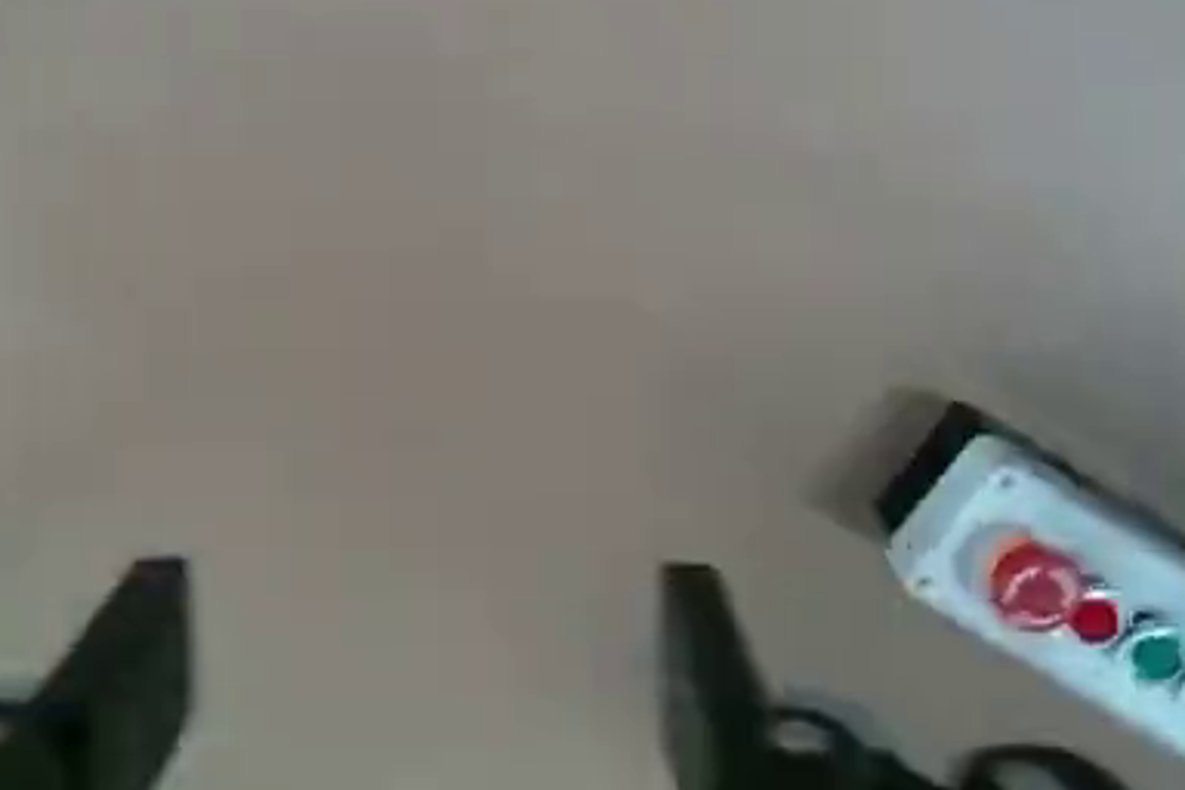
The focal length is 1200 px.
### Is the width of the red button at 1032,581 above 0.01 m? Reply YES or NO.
YES.

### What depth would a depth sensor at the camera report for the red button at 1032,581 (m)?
0.490 m.

